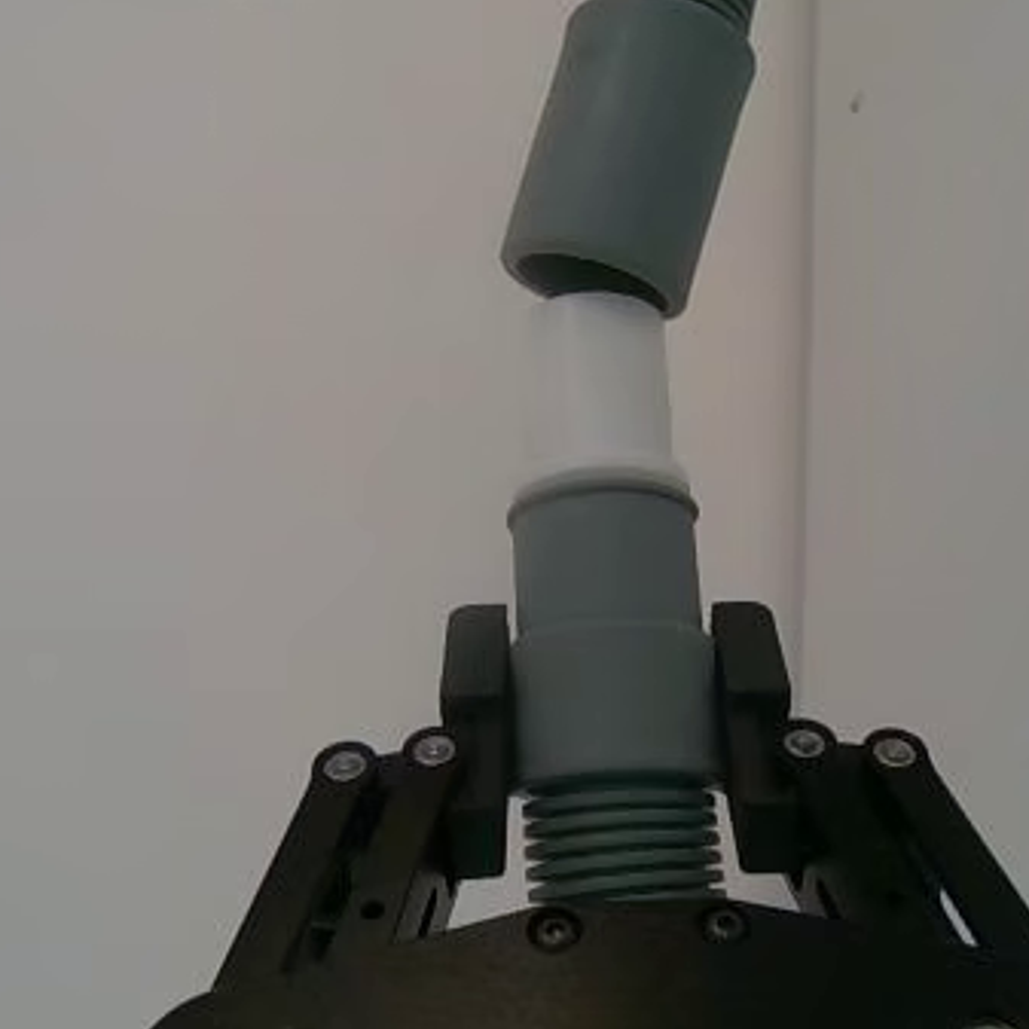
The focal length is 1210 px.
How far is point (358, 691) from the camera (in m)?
0.459
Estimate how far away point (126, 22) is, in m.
0.496
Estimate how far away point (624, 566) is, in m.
0.155
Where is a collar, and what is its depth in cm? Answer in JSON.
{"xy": [633, 151], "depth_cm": 16.7}
